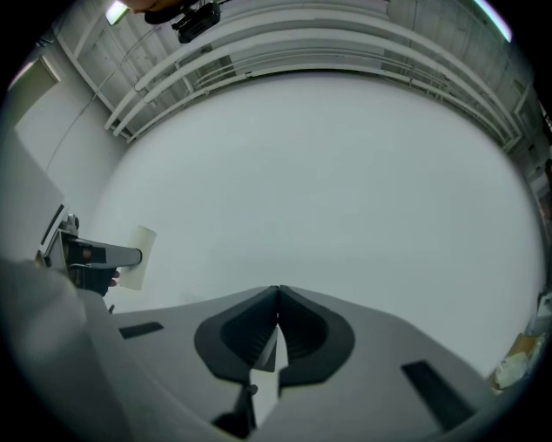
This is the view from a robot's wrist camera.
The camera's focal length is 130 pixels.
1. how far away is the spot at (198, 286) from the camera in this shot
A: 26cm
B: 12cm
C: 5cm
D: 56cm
A: 26cm
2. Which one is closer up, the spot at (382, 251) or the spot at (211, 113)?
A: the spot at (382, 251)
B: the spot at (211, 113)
A: the spot at (382, 251)
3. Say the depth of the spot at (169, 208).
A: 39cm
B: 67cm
A: 39cm
